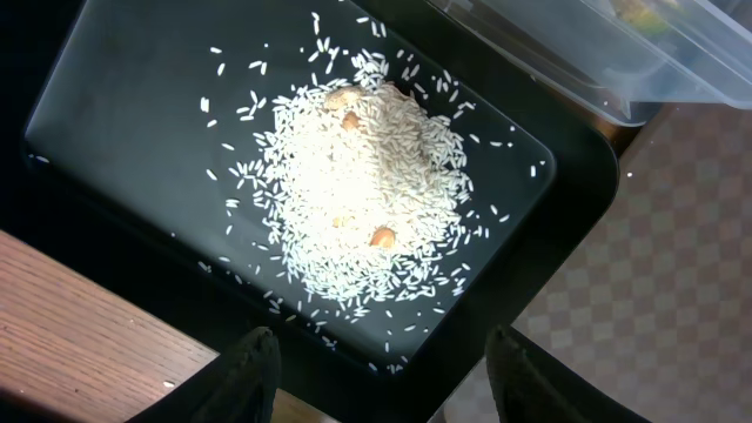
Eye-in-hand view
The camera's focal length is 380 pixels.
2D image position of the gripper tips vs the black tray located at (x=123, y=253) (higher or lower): Lower
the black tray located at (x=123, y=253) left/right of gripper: Left
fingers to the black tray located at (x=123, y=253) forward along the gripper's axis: 3.9 in
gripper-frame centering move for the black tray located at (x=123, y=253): Left by 5.3 in / down by 1.4 in
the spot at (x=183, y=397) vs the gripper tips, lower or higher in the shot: Lower
